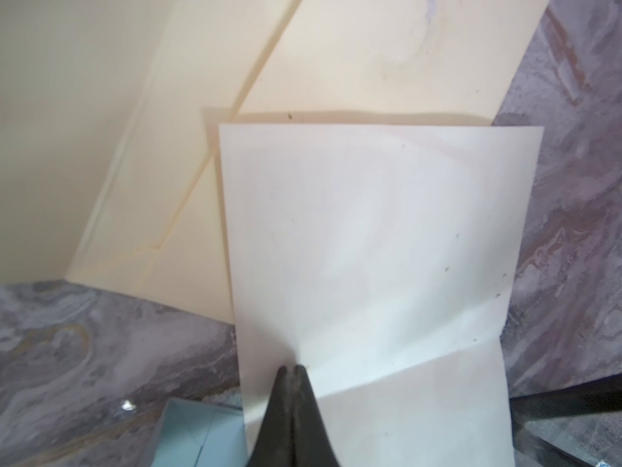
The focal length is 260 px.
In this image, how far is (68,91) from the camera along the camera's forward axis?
57mm

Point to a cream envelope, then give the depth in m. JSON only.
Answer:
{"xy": [164, 162], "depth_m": 0.067}

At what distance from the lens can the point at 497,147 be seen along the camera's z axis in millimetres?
112

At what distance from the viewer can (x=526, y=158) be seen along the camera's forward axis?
122mm

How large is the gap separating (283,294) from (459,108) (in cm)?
9.1

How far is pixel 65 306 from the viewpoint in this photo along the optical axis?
0.066 m

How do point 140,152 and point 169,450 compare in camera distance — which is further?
point 169,450

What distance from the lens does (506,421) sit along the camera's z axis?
14.8 cm

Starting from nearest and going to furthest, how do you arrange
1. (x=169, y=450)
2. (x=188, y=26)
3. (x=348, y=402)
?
(x=188, y=26) → (x=169, y=450) → (x=348, y=402)

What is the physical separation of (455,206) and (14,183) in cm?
13.8

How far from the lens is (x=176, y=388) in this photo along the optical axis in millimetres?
83

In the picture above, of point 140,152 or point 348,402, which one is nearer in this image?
point 140,152

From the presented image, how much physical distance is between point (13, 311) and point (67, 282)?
1.4 centimetres

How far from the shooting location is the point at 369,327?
105 mm

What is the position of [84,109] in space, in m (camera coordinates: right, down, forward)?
(-0.055, -0.028, 0.059)

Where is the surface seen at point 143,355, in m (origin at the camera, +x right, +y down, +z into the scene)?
(-0.051, 0.035, 0.076)

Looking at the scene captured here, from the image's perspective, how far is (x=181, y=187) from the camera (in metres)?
0.070

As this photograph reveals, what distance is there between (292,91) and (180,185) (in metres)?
0.041
